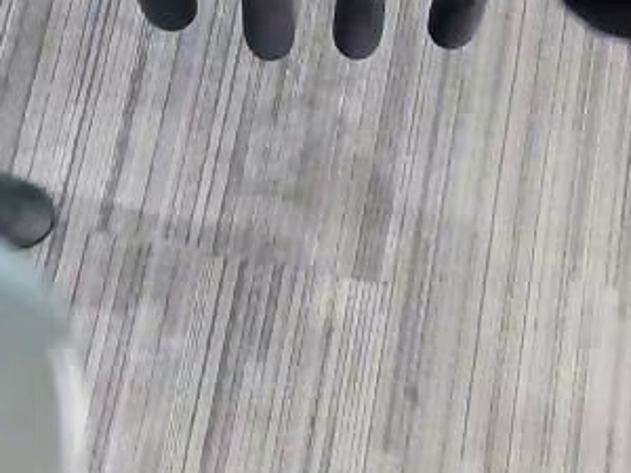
is the surface at (589, 1) behind the surface at (421, 413) depth-wise
Write 1 for yes and 0 for no.
0
Judging from the image, how far is the surface at (62, 106) from the surface at (173, 358)? Use m. A rough figure will do. Digits only.
0.24
Checking: how far is the surface at (173, 358) from my camera right now? Use m. A rough figure will do. Digits only.
0.60
How far is the surface at (295, 442) from where the picture was taken? Use m. A rough figure will do. Digits only.
0.63
I want to know how far the surface at (211, 194) is from the camera. Use m. A rough figure will do. Digits only.
0.60
